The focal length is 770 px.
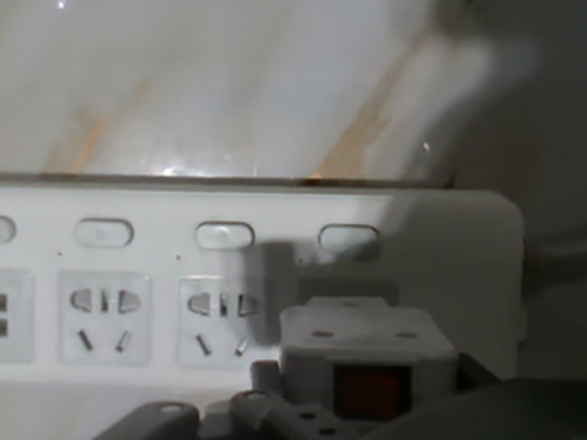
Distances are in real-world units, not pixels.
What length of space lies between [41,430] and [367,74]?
7.43 inches

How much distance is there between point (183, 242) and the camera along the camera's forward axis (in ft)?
0.865

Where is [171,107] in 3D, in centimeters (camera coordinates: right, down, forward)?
(-4.6, -4.3, 29.1)

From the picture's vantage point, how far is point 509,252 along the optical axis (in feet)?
0.873

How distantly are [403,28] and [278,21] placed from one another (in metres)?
0.046

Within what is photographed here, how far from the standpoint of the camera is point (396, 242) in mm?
264

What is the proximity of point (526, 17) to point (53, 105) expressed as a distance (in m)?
0.178

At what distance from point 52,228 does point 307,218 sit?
0.088m

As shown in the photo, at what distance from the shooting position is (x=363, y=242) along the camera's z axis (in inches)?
10.39

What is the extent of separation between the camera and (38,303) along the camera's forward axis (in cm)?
26.6

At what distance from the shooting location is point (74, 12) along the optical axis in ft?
0.942

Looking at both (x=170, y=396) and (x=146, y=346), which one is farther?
(x=170, y=396)

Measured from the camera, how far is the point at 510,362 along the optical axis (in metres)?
0.272

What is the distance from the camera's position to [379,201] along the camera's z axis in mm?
263

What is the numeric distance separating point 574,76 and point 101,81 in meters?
0.174

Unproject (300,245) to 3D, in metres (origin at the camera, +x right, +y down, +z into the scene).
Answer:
(0.002, 0.009, 0.264)

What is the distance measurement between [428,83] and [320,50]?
41 millimetres

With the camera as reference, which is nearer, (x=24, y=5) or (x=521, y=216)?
(x=521, y=216)

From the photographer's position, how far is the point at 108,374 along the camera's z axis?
270mm

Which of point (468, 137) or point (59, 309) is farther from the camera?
point (468, 137)

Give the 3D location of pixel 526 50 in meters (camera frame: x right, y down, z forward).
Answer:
(0.084, -0.061, 0.287)
